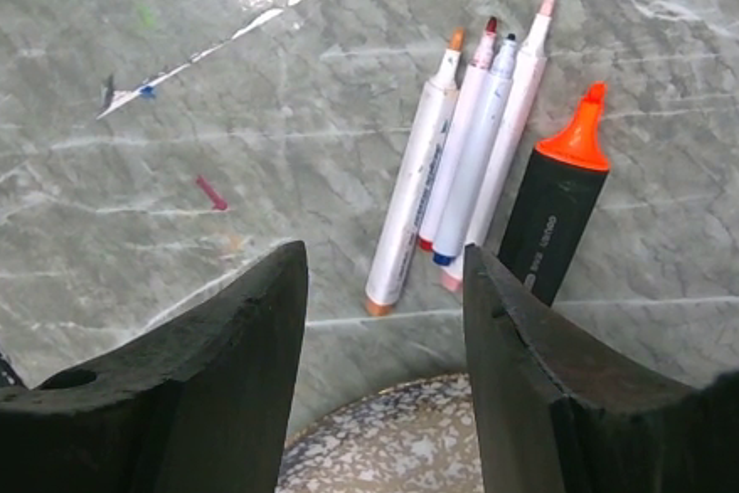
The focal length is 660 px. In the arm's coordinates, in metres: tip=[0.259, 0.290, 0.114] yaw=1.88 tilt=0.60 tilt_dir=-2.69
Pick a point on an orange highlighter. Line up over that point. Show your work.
Orange highlighter: pixel (566, 174)
Where the gripper would land: (416, 159)
Gap right in the picture ≈ 0.052 m
Gap up in the picture ≈ -0.003 m
Picture right, in the arm's axes = (cos(yaw), sin(yaw)) = (cos(1.88), sin(1.88)) = (-0.304, 0.953)
Picture up, in the arm's axes = (-sin(yaw), cos(yaw)) = (-0.953, -0.304)
Move = gap right · picture right + gap up · picture up = 0.052 · (-0.304, 0.953) + (-0.003) · (-0.953, -0.304) = (-0.013, 0.050) m
Target = tip + move = (0.259, 0.290) + (-0.013, 0.050) = (0.246, 0.340) m
Distance to move = √((-0.013)² + 0.050²) = 0.052 m
Lined up to begin with (within 0.02 m)? 0.052 ≥ 0.02, so no
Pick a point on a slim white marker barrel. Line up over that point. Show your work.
Slim white marker barrel: pixel (394, 253)
Where the gripper would land: (416, 159)
Gap right in the picture ≈ -0.008 m
Gap up in the picture ≈ -0.037 m
Picture right, in the arm's axes = (cos(yaw), sin(yaw)) = (cos(1.88), sin(1.88)) = (-0.304, 0.953)
Picture up, in the arm's axes = (-sin(yaw), cos(yaw)) = (-0.953, -0.304)
Move = gap right · picture right + gap up · picture up = -0.008 · (-0.304, 0.953) + (-0.037) · (-0.953, -0.304) = (0.038, 0.004) m
Target = tip + move = (0.259, 0.290) + (0.038, 0.004) = (0.297, 0.294) m
Distance to move = √(0.038² + 0.004²) = 0.038 m
Lined up to begin with (within 0.02 m)? 0.038 ≥ 0.02, so no
